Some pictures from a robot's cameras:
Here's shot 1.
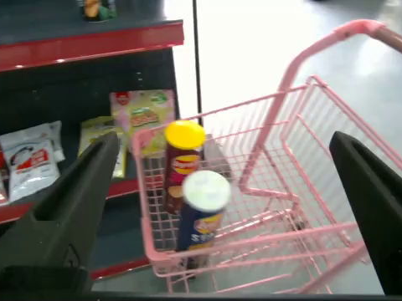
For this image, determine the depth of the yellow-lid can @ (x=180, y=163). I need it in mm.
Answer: 460 mm
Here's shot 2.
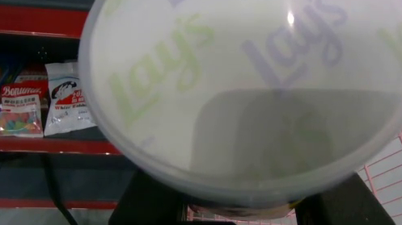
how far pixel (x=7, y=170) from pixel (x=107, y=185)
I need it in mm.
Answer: 402 mm
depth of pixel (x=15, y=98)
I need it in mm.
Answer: 746 mm
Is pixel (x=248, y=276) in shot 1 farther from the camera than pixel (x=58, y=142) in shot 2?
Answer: yes
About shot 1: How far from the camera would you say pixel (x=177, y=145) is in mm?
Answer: 438 mm
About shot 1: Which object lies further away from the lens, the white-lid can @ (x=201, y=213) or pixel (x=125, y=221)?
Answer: pixel (x=125, y=221)
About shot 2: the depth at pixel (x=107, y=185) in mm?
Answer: 1046 mm
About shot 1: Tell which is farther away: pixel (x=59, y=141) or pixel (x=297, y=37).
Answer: pixel (x=297, y=37)
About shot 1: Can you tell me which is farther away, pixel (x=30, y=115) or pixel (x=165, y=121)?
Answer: pixel (x=30, y=115)
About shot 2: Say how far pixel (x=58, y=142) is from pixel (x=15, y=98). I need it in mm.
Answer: 173 mm
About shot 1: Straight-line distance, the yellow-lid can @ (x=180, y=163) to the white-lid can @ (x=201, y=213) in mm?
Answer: 123 mm
